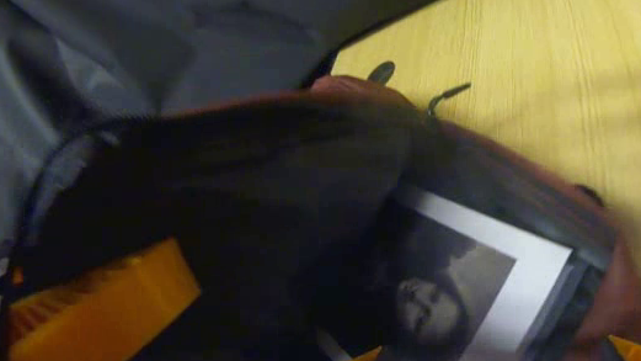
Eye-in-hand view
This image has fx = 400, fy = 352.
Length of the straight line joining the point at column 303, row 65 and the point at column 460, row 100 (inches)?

13.9 inches.

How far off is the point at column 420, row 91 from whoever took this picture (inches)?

18.3 inches.

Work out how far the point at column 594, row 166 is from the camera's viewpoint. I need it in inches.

9.8 inches.

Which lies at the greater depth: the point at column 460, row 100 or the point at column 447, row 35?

The point at column 447, row 35.

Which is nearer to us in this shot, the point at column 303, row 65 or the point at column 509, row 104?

The point at column 509, row 104.

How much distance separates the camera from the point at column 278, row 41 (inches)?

25.1 inches.

